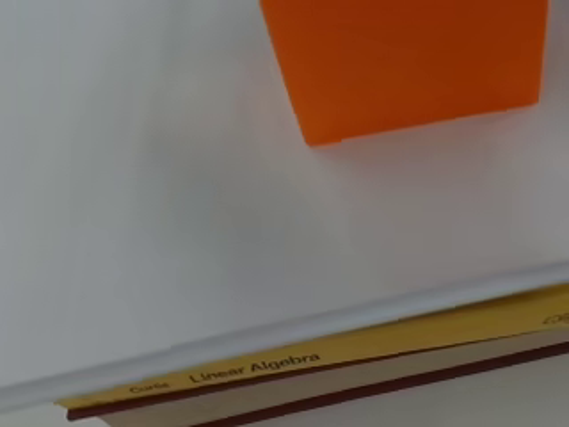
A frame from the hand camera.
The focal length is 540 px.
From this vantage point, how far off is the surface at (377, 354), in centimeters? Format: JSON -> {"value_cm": 22.6}
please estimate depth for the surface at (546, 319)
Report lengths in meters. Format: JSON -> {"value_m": 0.211}
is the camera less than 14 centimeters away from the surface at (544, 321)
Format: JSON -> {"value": false}
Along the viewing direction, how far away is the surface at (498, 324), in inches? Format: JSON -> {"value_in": 8.4}
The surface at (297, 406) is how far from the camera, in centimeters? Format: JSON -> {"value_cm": 25.7}
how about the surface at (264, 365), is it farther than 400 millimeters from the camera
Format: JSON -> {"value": false}
